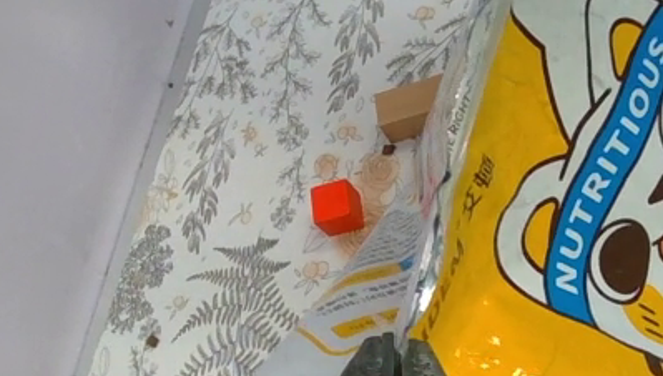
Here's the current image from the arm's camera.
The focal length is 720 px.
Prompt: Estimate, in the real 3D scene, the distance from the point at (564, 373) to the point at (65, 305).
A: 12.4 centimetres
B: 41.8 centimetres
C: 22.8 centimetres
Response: B

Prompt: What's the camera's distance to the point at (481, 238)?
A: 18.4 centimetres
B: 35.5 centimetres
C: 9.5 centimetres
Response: A

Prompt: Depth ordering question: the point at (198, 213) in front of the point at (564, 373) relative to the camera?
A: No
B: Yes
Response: A

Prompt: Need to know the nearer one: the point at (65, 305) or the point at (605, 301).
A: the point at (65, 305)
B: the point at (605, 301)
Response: B

